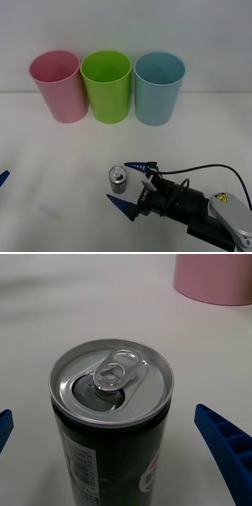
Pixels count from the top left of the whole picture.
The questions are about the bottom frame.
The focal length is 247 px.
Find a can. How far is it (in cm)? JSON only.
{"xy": [111, 423], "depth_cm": 8.6}
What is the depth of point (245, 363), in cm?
26.3
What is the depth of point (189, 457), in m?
0.18
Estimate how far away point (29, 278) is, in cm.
49.8
